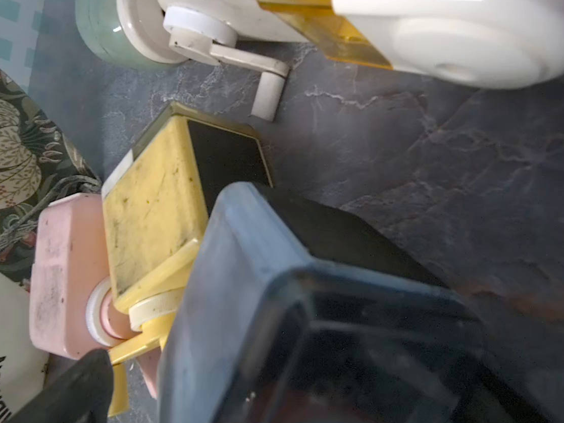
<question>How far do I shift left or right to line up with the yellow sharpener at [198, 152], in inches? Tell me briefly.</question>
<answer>1.3 inches to the left, roughly.</answer>
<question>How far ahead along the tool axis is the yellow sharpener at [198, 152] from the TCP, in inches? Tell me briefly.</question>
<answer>Looks like 2.4 inches.</answer>
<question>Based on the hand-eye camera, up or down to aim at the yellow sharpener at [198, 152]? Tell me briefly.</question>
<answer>Needs to go up.</answer>
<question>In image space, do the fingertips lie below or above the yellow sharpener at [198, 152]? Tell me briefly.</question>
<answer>The fingertips appear below the yellow sharpener at [198, 152] in the photo.</answer>
